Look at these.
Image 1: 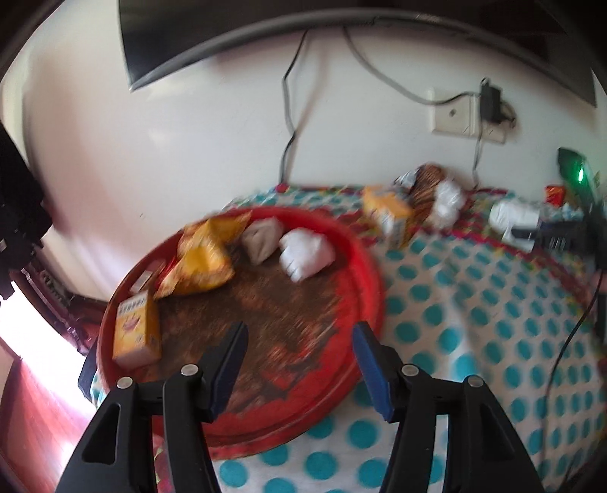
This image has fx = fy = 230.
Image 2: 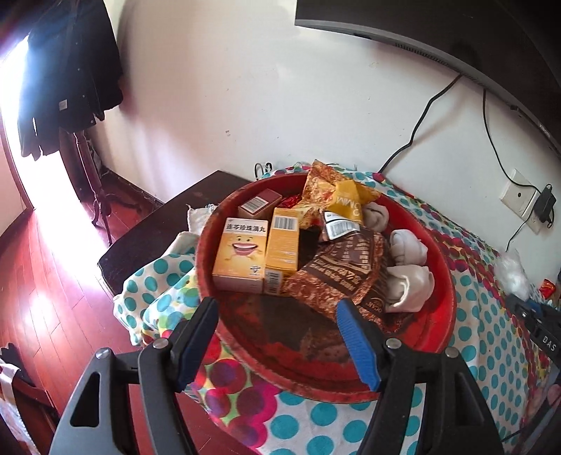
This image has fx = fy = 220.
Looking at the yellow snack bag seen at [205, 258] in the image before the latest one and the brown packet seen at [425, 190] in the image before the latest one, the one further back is the brown packet.
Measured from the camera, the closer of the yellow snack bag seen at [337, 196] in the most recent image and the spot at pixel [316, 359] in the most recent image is the spot at pixel [316, 359] in the most recent image.
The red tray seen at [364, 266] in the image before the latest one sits 224 mm from the camera.
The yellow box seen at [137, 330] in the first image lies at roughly 196 mm from the camera.
